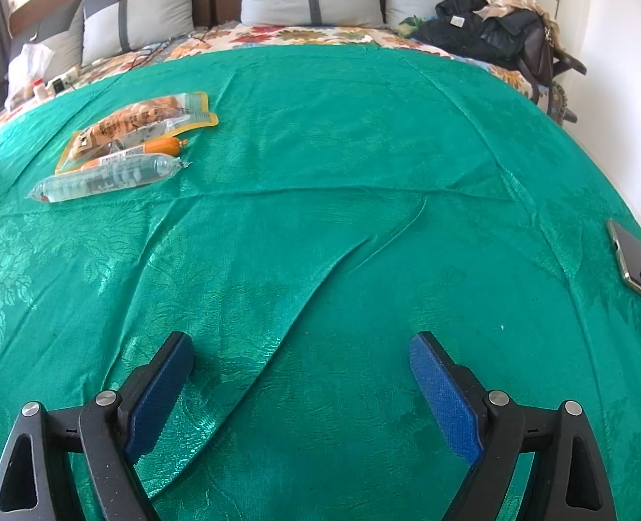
**Question:** I want to know how far the orange sausage @ x=156, y=148 is from point x=169, y=184.
**Answer:** 0.039 metres

**Question:** Give me the range from the camera to the yellow-edged pouch @ x=143, y=126.
**Answer:** 0.199 metres

**Question:** The orange sausage @ x=156, y=148 further away than point x=479, y=41?
**Answer:** no

**Question:** Let me know the depth of point x=267, y=467.
**Answer:** 0.088 metres

**Question:** How far is point x=169, y=184 from where the picture was taken?
**Answer:** 0.174 metres

**Question:** What's the camera depth reading for point x=249, y=74?
**Answer:** 0.303 metres

**Question:** Figure out whether point x=500, y=302 or point x=499, y=113 is nearer the camera.
**Answer:** point x=500, y=302

